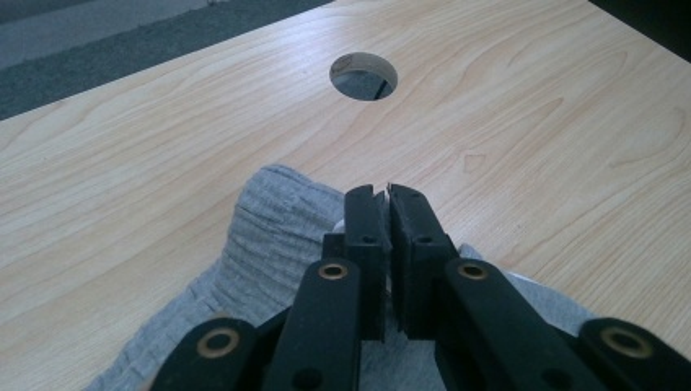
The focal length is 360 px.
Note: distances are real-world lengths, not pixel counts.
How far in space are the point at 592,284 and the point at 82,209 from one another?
278mm

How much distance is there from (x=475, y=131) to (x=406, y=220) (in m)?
0.170

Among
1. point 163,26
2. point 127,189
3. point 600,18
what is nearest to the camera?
point 127,189

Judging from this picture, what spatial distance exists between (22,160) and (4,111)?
103.3 cm

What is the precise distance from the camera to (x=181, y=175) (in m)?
0.203

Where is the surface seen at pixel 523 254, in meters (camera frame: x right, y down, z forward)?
(0.099, 0.033, 0.197)

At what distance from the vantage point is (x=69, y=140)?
0.208 meters

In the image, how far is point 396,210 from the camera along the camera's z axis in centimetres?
9.9

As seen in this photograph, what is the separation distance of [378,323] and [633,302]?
0.597 ft

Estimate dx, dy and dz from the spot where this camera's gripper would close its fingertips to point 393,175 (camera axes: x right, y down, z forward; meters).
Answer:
(0.019, -0.020, 0.102)

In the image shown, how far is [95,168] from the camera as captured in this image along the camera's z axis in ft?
0.656

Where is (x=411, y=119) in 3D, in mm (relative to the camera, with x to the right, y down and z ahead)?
(44, -51, 239)

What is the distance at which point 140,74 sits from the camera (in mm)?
238

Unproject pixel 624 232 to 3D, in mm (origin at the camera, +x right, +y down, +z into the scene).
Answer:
(166, 22, 210)

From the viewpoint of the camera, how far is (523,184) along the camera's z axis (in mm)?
220

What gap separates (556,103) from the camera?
0.259 m

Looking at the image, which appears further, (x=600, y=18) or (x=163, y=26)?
(x=163, y=26)

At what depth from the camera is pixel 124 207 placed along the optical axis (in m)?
0.190

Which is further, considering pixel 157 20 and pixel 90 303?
pixel 157 20

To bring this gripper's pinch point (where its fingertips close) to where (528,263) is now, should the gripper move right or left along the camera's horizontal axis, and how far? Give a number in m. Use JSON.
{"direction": "right", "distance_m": 0.091}

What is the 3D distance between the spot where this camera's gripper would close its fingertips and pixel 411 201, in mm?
13

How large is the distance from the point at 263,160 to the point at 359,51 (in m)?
0.121

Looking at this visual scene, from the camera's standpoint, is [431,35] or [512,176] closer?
[512,176]

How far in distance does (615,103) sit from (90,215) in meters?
0.357

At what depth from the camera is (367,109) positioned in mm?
239

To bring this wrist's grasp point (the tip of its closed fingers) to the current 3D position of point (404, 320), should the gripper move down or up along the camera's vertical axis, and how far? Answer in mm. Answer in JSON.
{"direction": "down", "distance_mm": 22}

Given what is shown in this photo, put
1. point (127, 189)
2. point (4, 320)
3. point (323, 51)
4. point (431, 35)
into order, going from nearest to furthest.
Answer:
point (4, 320)
point (127, 189)
point (323, 51)
point (431, 35)
